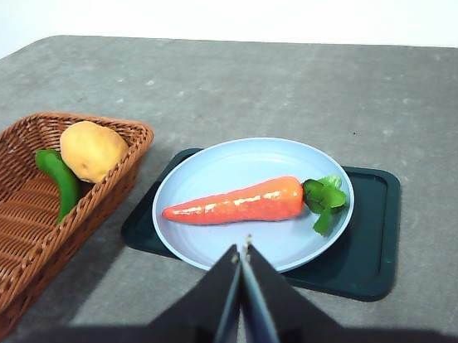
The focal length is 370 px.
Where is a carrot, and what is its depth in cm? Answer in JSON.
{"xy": [243, 209], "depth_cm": 35.2}
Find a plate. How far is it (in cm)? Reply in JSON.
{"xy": [219, 161], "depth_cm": 43.0}
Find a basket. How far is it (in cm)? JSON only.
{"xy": [19, 234], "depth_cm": 39.6}
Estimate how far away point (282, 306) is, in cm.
8.7
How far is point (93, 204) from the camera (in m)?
0.341
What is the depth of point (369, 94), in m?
0.545
